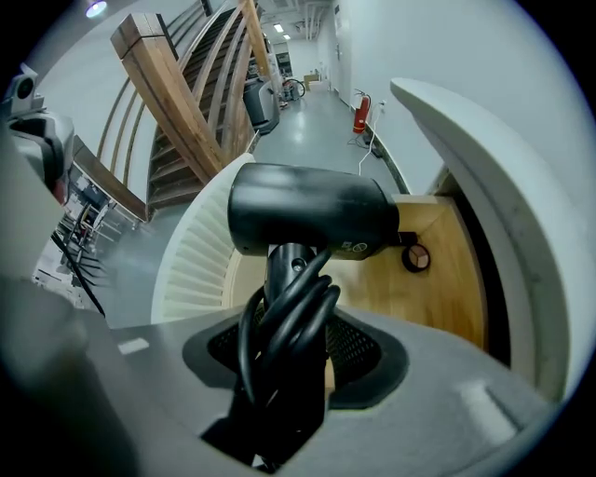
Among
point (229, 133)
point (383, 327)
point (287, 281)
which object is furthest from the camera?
point (229, 133)

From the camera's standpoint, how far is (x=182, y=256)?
0.339 ft

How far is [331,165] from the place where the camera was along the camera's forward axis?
1119 millimetres

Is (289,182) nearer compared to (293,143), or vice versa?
(289,182)

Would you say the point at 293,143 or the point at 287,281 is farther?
the point at 293,143

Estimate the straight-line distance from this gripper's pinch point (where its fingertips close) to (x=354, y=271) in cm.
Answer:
16.0

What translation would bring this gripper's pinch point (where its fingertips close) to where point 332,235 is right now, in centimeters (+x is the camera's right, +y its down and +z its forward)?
(3.5, -5.3, -0.4)

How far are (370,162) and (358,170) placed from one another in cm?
16.1

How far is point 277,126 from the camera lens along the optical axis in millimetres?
1745

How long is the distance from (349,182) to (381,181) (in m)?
1.104

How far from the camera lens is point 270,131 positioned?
1.649 meters

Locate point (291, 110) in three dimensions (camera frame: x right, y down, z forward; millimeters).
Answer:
(-74, -2240, 2049)

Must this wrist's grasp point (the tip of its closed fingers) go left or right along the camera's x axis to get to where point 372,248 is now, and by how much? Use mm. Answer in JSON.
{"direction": "right", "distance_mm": 72}

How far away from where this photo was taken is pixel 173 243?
10.2 cm

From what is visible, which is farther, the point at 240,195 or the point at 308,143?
the point at 308,143

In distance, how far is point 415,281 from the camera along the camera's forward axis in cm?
18.9

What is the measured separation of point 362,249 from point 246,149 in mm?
1590

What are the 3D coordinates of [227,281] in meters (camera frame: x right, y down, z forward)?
(-0.082, 0.057, 0.157)

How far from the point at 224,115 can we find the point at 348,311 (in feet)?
4.782

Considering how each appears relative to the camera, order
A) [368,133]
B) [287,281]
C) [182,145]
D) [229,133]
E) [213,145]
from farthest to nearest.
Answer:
[368,133] → [229,133] → [213,145] → [182,145] → [287,281]

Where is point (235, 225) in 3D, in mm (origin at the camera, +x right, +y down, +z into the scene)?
(-43, -6, 96)

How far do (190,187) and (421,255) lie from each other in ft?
5.062

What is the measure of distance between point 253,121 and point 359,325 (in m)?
2.023

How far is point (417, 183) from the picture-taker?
65.8cm

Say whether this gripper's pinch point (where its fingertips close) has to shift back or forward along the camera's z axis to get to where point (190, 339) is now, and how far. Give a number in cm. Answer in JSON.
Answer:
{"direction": "back", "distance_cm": 6.0}

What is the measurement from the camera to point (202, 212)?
12.0cm

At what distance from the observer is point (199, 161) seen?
0.631 m
